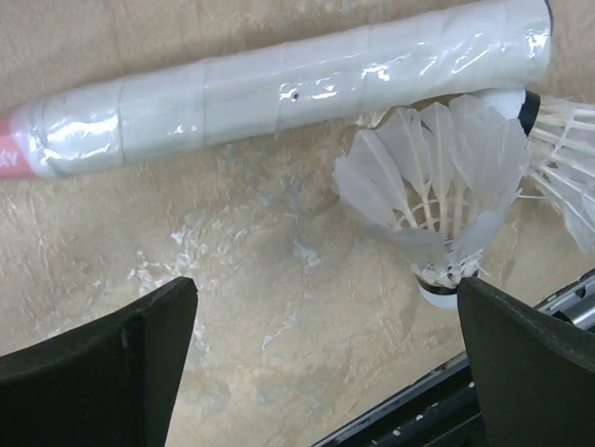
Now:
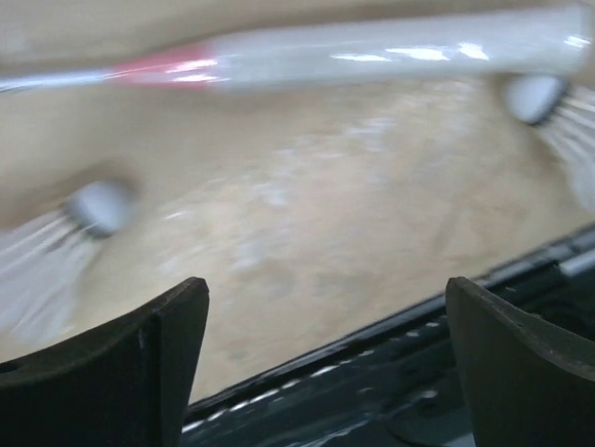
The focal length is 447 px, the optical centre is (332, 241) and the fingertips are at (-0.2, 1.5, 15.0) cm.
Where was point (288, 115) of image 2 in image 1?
[166, 189]
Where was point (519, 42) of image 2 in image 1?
[457, 51]
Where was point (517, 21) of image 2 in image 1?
[451, 23]
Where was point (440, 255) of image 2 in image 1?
[413, 332]
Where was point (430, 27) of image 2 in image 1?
[335, 47]
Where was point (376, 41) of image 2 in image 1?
[265, 75]
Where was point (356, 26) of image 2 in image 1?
[234, 59]
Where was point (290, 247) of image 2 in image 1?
[211, 352]
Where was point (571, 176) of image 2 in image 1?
[562, 214]
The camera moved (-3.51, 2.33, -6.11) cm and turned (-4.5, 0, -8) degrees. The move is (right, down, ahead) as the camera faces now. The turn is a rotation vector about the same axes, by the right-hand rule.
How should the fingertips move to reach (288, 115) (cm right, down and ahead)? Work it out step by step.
In image 1: (166, 189)
Lens distortion: small
Without the rotation = (166, 189) rotated by (4.5, 0, 8) degrees = (175, 130)
Shift in x = 175 - 288 = -113 px
Pixels from centre = 175 - 332 = -157 px
Depth = (focal length × move right - pixels from centre × move ahead) / shift = (447 × (-3.51) - (-157) × (-6.11)) / (-113) = (-1568.97 - 959.27) / (-113) = -2528.24 / (-113) = 22.4 cm
Right of the camera = (x - centre x) × depth / focal length = (288 - 332) × 22.4 / 447 = -2.2 cm
Down from the camera = (y - centre y) × depth / focal length = (115 - 241) × 22.4 / 447 = -6.3 cm
Offset = (right, down, depth) - fingertips = (-2.2, -6.3, 22.4) - (-0.2, 1.5, 15.0) = (-2.0, -7.8, 7.4) cm
Between the fingers? no
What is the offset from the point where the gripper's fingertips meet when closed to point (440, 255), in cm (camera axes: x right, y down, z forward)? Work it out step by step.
In image 1: (413, 332)
Lens distortion: small
Without the rotation = (413, 332) rotated by (4.5, 0, 8) degrees = (401, 306)
Shift in y = 306 - 255 = 51 px
Pixels from centre = 306 - 241 = 65 px
Depth = (focal length × move down - pixels from centre × move ahead) / shift = (447 × 2.33 - 65 × (-6.11)) / 51 = (1041.51 - (-397.15)) / 51 = 1438.66 / 51 = 28.2 cm
Right of the camera = (x - centre x) × depth / focal length = (440 - 332) × 28.2 / 447 = 6.8 cm
Down from the camera = (y - centre y) × depth / focal length = (255 - 241) × 28.2 / 447 = 0.9 cm
Offset = (right, down, depth) - fingertips = (6.8, 0.9, 28.2) - (-0.2, 1.5, 15.0) = (7.0, -0.6, 13.2) cm
Between the fingers? no
